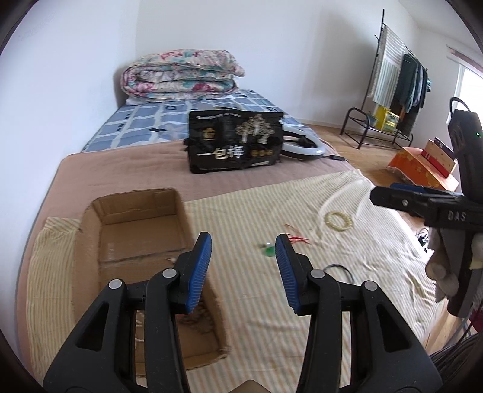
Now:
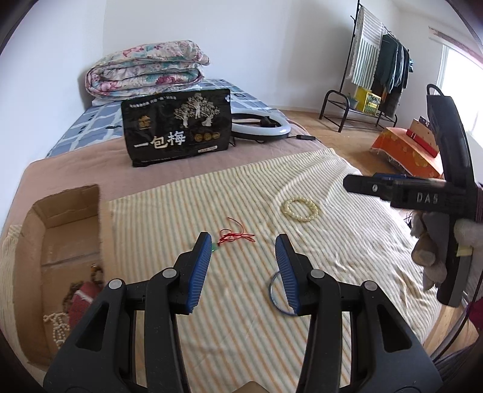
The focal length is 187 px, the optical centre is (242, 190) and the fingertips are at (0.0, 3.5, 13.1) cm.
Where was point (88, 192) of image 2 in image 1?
[162, 195]
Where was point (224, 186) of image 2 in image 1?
[279, 198]
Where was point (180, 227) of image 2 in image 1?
[249, 231]
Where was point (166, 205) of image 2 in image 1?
[233, 211]
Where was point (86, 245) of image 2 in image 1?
[156, 243]
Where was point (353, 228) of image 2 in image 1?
[376, 238]
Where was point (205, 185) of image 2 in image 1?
[263, 196]
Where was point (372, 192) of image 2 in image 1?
[402, 207]
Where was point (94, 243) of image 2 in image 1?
[166, 242]
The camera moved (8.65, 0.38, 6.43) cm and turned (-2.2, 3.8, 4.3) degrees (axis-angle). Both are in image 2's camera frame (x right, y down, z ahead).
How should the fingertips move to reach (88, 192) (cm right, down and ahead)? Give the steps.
Match in image 1: (162, 195)
Lens distortion: too large to triangulate
Estimated depth ≈ 21.3 cm
Right of the camera ≈ -23.4 cm
Down from the camera ≈ 0.3 cm
Offset = (right, down, depth) - fingertips = (-23.4, 0.3, 21.3) - (0.0, 3.5, 13.1) = (-23.4, -3.2, 8.2) cm
Between the fingers? no
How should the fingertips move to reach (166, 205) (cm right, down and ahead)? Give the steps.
Match in image 1: (233, 211)
Lens distortion: too large to triangulate
Estimated depth ≈ 28.6 cm
Right of the camera ≈ -12.3 cm
Down from the camera ≈ 2.4 cm
Offset = (right, down, depth) - fingertips = (-12.3, 2.4, 28.6) - (0.0, 3.5, 13.1) = (-12.3, -1.1, 15.5) cm
Between the fingers? no
